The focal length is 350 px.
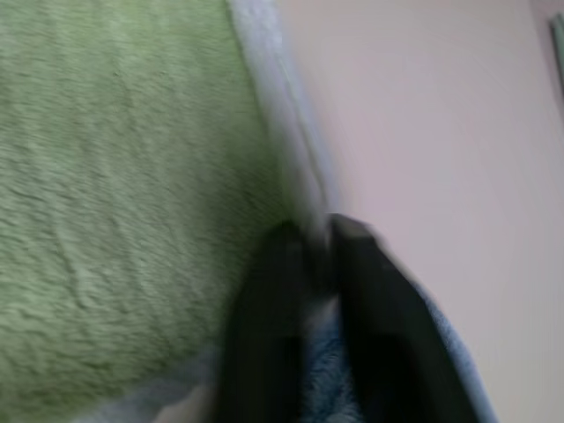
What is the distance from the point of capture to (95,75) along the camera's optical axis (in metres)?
0.091

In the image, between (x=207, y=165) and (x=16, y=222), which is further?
(x=207, y=165)

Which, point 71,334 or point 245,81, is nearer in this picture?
point 71,334

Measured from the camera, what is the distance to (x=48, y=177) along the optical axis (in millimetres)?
78

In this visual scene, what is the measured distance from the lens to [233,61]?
0.355 ft

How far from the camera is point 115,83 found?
9.3 centimetres

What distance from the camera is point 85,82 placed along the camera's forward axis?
89 millimetres

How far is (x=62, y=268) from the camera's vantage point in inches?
2.93

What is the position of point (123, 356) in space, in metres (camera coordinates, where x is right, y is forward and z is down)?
(-0.034, 0.076, 0.032)

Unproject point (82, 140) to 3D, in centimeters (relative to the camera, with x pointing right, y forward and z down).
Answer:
(-4.8, 8.5, -1.7)

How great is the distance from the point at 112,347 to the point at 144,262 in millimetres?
20

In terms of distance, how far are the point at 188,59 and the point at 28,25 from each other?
0.129 feet

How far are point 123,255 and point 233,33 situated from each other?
76mm

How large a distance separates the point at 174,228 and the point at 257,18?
7.4 centimetres

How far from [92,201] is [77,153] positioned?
0.041ft

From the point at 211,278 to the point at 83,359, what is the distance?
0.108ft

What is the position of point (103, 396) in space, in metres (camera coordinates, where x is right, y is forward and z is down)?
(-0.037, 0.072, 0.039)

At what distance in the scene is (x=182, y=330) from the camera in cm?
8.3

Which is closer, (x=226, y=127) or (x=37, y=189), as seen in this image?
(x=37, y=189)

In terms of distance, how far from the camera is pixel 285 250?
0.248 ft

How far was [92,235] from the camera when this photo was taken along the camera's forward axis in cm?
7.9
